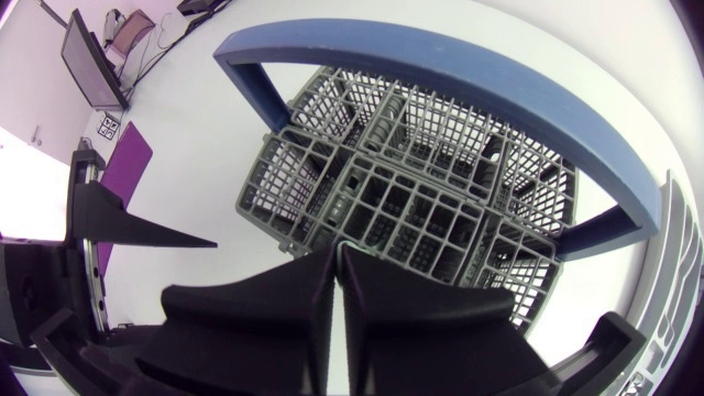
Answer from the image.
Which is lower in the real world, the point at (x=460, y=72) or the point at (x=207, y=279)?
the point at (x=207, y=279)

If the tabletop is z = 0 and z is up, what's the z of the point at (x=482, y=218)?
12.2 centimetres

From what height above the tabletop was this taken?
26.3 centimetres

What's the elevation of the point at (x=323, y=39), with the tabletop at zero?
21.7 centimetres

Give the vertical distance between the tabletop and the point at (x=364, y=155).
12.8 centimetres

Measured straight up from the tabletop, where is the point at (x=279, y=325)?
22.4 centimetres

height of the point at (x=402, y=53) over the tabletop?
21.8 centimetres

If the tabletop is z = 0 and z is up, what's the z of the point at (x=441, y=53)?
21.9 centimetres

